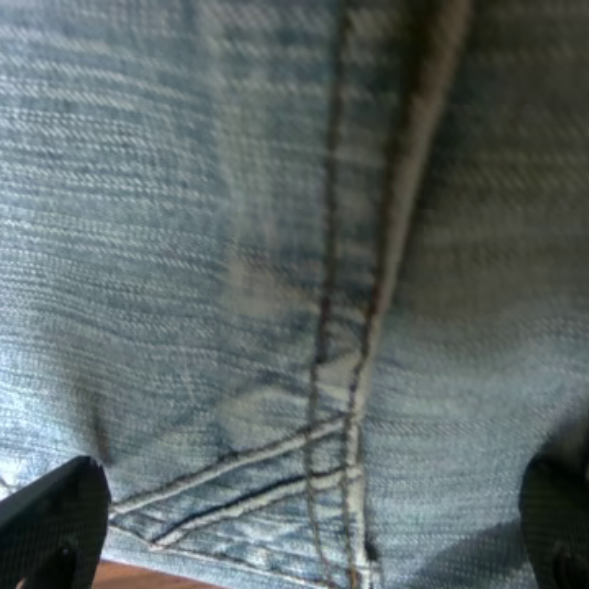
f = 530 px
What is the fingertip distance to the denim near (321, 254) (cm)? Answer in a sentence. From the fingertips, the distance to the denim near (321, 254) comes to 4.6 centimeters.
